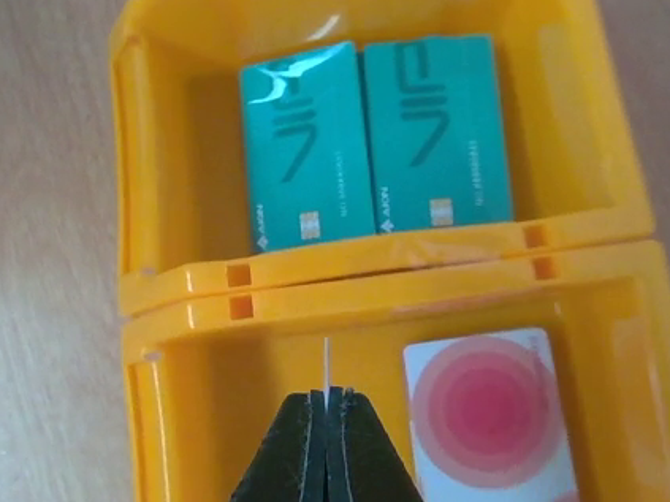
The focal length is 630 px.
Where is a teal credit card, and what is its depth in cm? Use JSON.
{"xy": [303, 114], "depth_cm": 26.5}
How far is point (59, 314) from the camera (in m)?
0.268
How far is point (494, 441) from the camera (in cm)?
22.6
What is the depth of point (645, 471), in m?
0.188
